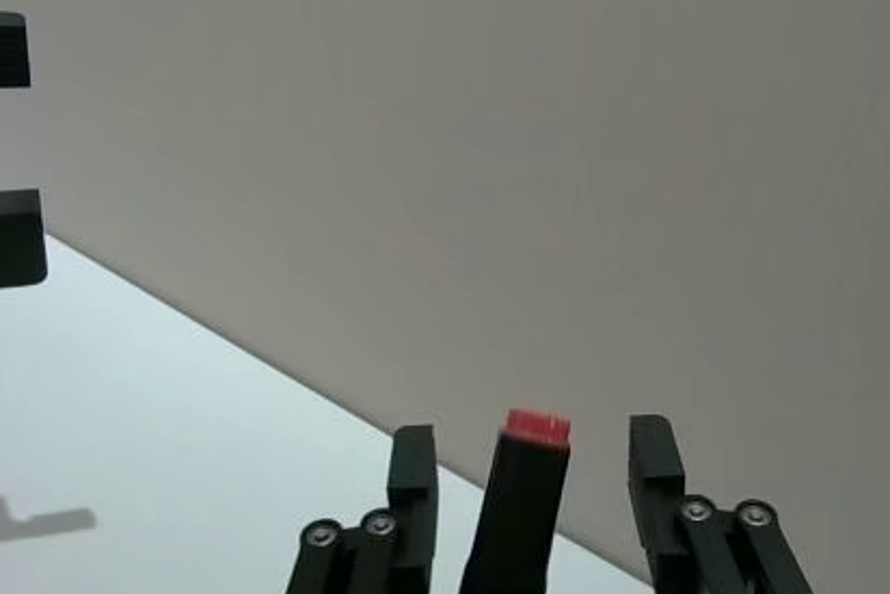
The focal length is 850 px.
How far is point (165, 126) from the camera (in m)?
0.431
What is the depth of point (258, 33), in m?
0.386
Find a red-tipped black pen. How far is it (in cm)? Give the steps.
Position in the image: (519, 504)
Endpoints: (479, 521), (553, 536)
Span in the image = √((553 - 479)² + (536 - 521)²) = 76 px
True span ≈ 1.2 cm
Distance = focal length · true span / span in the image = 850 · 1.2 / 76 = 13.4 cm
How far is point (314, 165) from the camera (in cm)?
38.7
